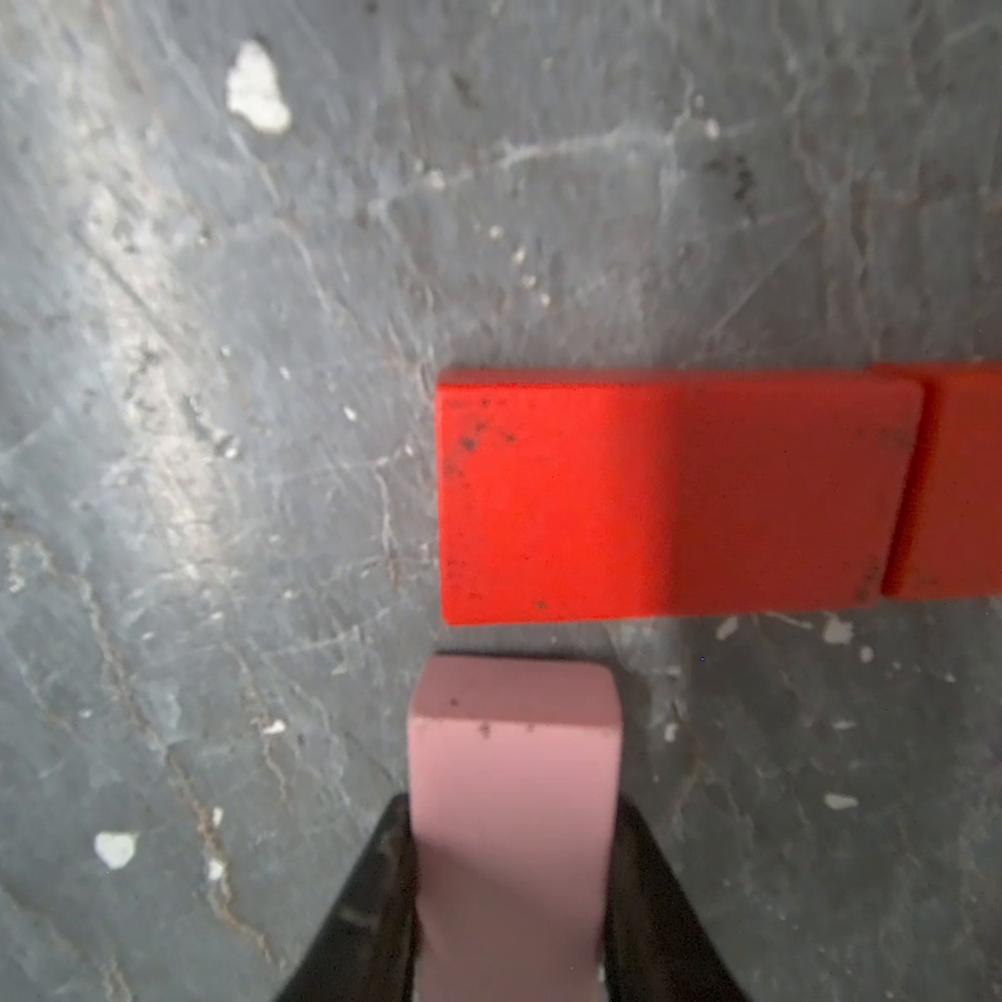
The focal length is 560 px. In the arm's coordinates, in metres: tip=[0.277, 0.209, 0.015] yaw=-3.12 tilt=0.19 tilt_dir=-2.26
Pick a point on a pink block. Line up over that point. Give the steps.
Pink block: at (514, 732)
Spot straight below the gripper: (519, 822)
Error right in the image ≈ -0.002 m
Error up in the image ≈ 0.026 m
Image right, in the arm's axes = (cos(yaw), sin(yaw)) = (cos(-3.12), sin(-3.12)) = (-1.000, -0.022)
Image up, in the arm's axes = (-sin(yaw), cos(yaw)) = (0.022, -1.000)
Move = error right · image right + error up · image up = -0.002 · (-1.000, -0.022) + 0.026 · (0.022, -1.000) = (0.003, -0.026) m
Target = tip + move = (0.277, 0.209) + (0.003, -0.026) = (0.280, 0.183) m
Distance to move = √(0.003² + (-0.026)²) = 0.026 m
Lined up already (within 0.02 m)? 0.026 ≥ 0.02, so no
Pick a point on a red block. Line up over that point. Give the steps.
Red block: at (675, 492)
Spot straight below the gripper: (519, 822)
Error right in the image ≈ 0.019 m
Error up in the image ≈ 0.057 m
Image right, in the arm's axes = (cos(yaw), sin(yaw)) = (cos(-3.12), sin(-3.12)) = (-1.000, -0.022)
Image up, in the arm's axes = (-sin(yaw), cos(yaw)) = (0.022, -1.000)
Move = error right · image right + error up · image up = 0.019 · (-1.000, -0.022) + 0.057 · (0.022, -1.000) = (-0.018, -0.057) m
Target = tip + move = (0.277, 0.209) + (-0.018, -0.057) = (0.259, 0.152) m
Distance to move = √((-0.018)² + (-0.057)²) = 0.060 m
Lined up already (within 0.02 m)? 0.060 ≥ 0.02, so no
